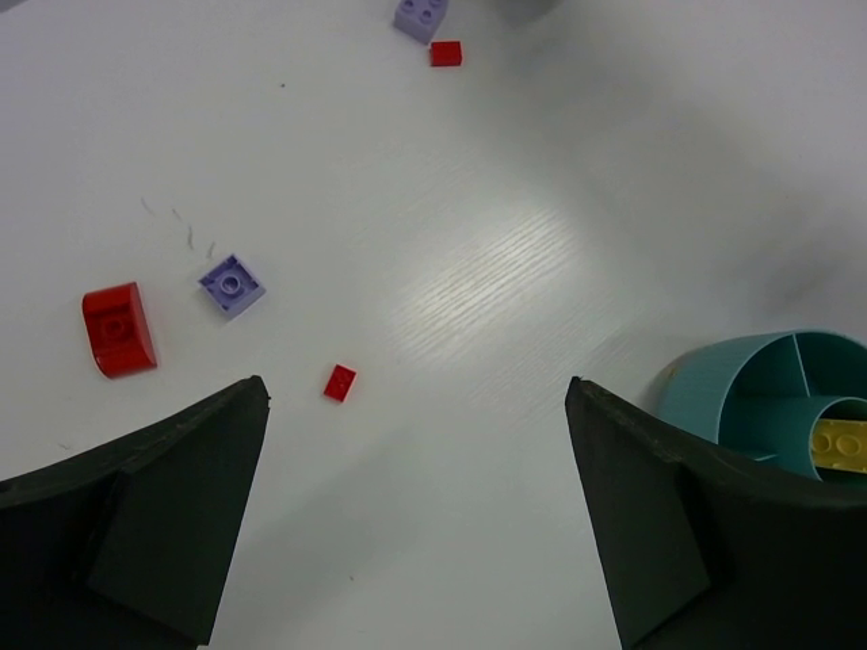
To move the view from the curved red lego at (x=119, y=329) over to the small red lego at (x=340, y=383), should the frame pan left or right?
Right

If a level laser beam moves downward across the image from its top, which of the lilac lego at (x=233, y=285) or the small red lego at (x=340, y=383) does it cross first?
The lilac lego

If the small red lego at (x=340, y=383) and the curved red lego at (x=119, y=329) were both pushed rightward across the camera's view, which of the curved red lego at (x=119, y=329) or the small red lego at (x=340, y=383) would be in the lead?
The small red lego

